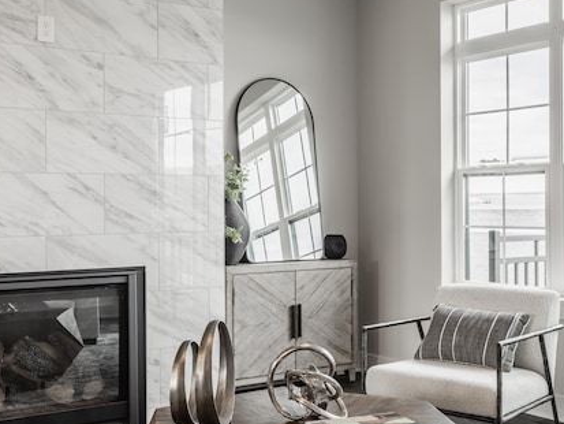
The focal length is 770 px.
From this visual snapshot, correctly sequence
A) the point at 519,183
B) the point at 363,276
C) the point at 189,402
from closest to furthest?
the point at 189,402, the point at 519,183, the point at 363,276

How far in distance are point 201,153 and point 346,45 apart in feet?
5.79

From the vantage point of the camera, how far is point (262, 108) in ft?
16.4

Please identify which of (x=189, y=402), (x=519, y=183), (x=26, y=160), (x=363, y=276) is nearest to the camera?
(x=189, y=402)

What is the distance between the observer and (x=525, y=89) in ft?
14.6

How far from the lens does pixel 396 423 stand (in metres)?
2.37

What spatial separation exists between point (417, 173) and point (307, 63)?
105 cm

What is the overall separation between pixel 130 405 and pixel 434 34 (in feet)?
9.43

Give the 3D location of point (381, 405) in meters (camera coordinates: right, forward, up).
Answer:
(0.36, 2.81, -0.70)

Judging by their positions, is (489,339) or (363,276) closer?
(489,339)

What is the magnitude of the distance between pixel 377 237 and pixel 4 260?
263 centimetres

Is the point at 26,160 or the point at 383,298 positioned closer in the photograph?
the point at 26,160

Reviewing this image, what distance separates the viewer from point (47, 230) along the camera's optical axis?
11.9ft

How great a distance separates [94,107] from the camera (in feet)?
12.4

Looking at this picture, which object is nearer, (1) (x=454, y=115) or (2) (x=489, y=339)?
(2) (x=489, y=339)

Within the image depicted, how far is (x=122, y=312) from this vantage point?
3808 mm

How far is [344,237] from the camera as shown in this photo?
5.37m

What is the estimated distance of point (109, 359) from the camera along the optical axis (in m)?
3.79

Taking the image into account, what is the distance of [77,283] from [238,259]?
3.92ft

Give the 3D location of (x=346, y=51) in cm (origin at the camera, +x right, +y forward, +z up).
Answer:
(45, 541, 112)

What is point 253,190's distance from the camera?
4.95 metres

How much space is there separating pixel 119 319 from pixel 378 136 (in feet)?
7.63

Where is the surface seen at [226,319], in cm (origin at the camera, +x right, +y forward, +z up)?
(-32, 443, -62)
